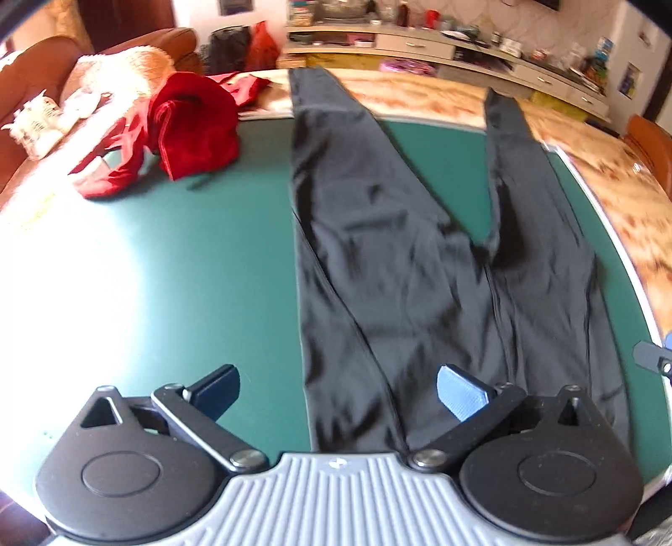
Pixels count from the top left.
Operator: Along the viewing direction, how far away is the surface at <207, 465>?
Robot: I'd estimate 54mm.
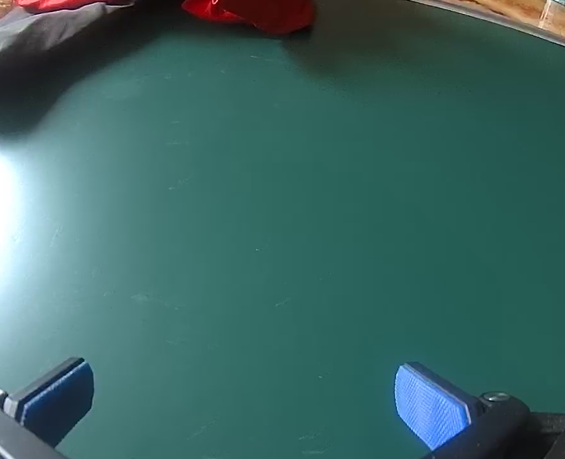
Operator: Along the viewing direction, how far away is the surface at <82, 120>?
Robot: I'd estimate 300mm.
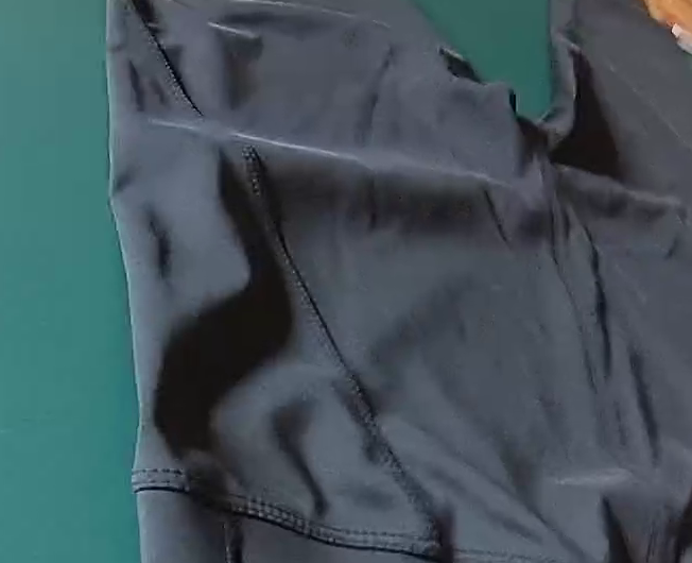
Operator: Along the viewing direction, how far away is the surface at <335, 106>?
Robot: I'd estimate 307mm.
